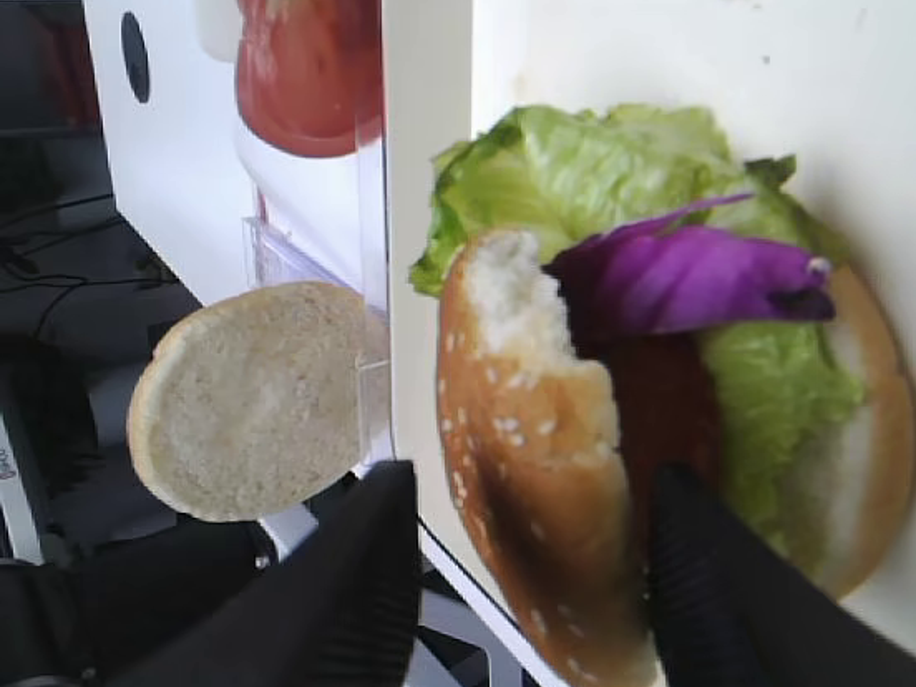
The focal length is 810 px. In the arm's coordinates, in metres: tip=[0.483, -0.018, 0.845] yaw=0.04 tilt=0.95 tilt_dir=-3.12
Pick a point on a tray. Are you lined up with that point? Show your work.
Tray: at (890, 57)
Spot straight below the gripper: (732, 441)
Error right in the image ≈ 0.002 m
Error up in the image ≈ 0.063 m
Image right, in the arm's axes = (cos(yaw), sin(yaw)) = (cos(0.04), sin(0.04)) = (0.999, 0.040)
Image up, in the arm's axes = (-sin(yaw), cos(yaw)) = (-0.040, 0.999)
Move = error right × image right + error up × image up = 0.002 × (0.999, 0.040) + 0.063 × (-0.040, 0.999) = (-0.001, 0.063) m
Target = tip + move = (0.483, -0.018) + (-0.001, 0.063) = (0.482, 0.045) m
Length of the move = √((-0.001)² + 0.063²) = 0.063 m
Lined up (within 0.02 m)? 0.063 ≥ 0.02, so no
